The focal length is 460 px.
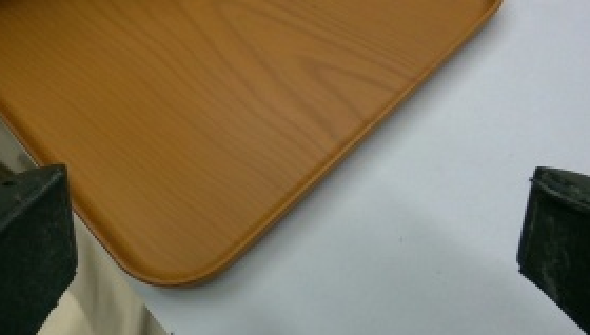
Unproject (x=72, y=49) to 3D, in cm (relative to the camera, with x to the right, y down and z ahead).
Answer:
(-13.9, -7.4, 27.3)

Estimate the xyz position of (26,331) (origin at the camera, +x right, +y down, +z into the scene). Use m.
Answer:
(-0.044, 0.027, 0.072)

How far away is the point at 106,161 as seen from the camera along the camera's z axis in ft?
0.750

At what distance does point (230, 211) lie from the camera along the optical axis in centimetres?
21.2

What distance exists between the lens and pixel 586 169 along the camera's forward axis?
8.71 inches

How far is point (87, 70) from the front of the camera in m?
0.263

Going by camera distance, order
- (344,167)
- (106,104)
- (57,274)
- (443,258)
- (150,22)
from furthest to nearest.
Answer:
(150,22) > (106,104) > (344,167) > (443,258) > (57,274)

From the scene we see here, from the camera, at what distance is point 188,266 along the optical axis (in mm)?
199

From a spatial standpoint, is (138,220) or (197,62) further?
(197,62)

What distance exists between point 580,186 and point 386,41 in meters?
0.195

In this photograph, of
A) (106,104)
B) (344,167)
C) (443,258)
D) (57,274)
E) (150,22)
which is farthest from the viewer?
(150,22)

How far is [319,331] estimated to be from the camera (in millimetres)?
187

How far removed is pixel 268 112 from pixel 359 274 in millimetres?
95

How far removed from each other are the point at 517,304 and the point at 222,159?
0.142 metres

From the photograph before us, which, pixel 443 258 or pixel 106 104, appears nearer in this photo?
pixel 443 258

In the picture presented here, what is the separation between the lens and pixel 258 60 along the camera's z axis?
26.0 centimetres

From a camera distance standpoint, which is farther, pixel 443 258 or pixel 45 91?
pixel 45 91

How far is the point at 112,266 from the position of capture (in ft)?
0.689

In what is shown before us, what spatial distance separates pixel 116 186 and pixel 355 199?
0.380 ft

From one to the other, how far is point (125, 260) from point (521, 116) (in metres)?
0.202

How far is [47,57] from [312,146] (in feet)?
0.583

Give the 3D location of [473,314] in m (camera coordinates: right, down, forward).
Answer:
(0.070, 0.058, 0.189)

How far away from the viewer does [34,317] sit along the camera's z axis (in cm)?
7.4
